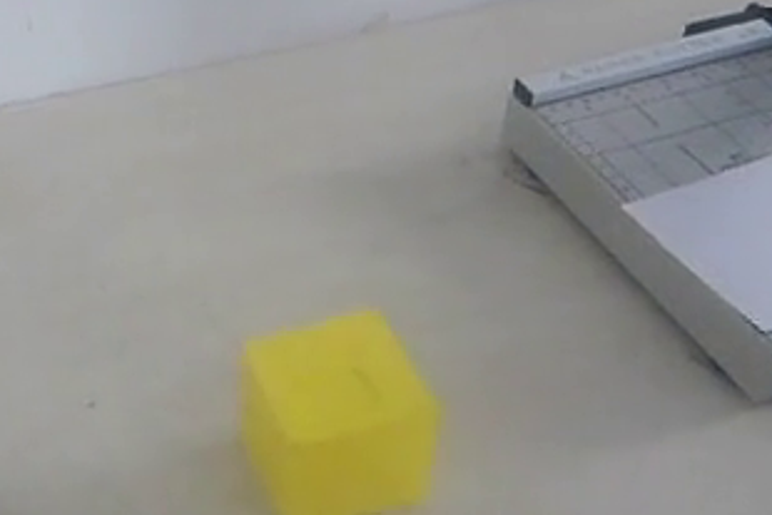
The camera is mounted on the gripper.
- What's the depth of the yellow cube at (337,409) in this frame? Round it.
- 47 cm
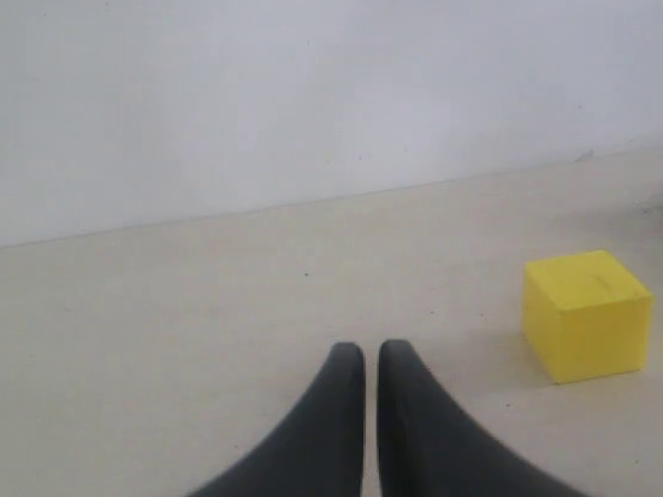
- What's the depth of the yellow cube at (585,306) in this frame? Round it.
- 36 cm
